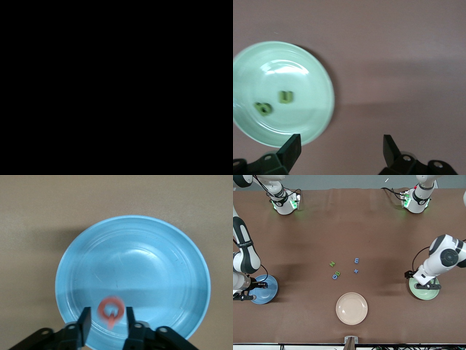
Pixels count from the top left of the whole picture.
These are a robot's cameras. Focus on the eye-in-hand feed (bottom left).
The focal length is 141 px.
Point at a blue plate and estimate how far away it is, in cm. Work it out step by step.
Position in the image: (145, 248)
Endpoints: (55, 293), (208, 269)
Size in the image = √((208 - 55)² + (293 - 269)²) = 155 px
True size ≈ 19.6 cm
Depth = focal length × true size / size in the image = 141 × 19.6 / 155 = 17.8 cm
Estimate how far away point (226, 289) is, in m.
0.20
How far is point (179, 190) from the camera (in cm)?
17.4
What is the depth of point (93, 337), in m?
0.21
